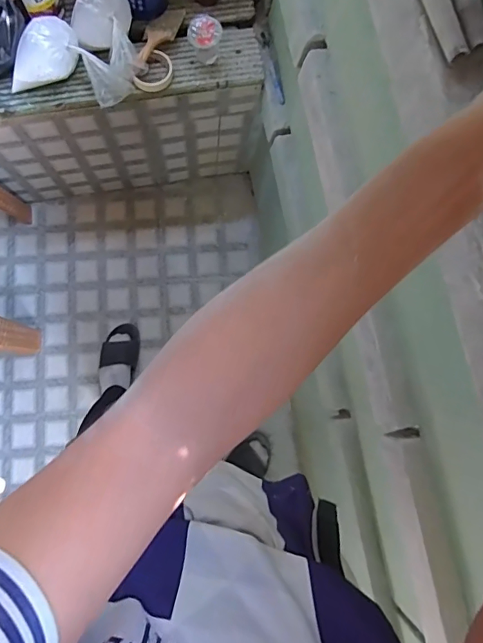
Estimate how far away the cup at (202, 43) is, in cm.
99.5
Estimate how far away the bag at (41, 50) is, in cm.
97.2
